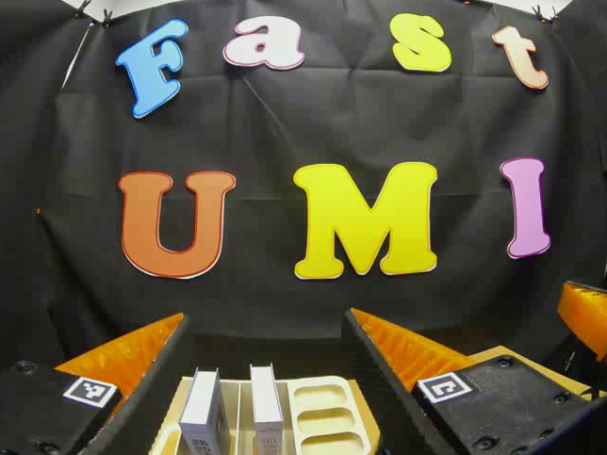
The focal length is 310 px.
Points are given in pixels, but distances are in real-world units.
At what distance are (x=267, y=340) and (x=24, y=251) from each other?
2.113 feet

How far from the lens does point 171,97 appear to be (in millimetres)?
612

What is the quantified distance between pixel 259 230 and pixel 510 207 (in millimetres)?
609

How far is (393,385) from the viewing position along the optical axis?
8.4 centimetres

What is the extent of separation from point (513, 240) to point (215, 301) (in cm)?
71.9

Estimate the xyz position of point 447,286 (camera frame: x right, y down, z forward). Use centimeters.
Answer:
(33.4, 16.5, 62.9)

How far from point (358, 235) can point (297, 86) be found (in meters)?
0.406

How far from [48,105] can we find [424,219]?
1030 millimetres

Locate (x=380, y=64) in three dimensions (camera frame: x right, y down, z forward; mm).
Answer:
(205, -450, 624)

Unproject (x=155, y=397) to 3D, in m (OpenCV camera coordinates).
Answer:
(-0.050, 0.073, 0.083)

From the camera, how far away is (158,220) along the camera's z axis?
590 mm

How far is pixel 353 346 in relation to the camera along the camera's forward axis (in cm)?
13.0

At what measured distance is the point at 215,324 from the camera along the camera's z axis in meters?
0.607

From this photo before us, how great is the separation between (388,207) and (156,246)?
50.2 cm

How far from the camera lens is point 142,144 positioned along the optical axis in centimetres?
60.3

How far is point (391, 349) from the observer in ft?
0.366

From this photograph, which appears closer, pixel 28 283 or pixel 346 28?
pixel 28 283

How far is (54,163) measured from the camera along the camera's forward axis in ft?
1.814

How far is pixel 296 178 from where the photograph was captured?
599 mm
